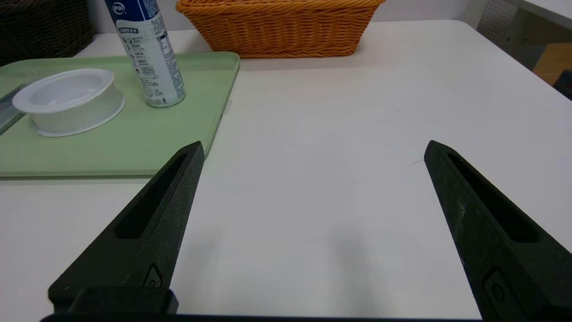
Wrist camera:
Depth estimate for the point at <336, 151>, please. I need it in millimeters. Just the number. 279
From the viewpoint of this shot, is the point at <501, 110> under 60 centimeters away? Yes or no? yes
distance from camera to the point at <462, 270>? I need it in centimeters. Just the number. 18.5
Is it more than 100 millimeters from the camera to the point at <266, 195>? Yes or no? yes
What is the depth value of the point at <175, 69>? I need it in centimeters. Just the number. 34.2
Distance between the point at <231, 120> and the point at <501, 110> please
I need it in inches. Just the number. 11.8
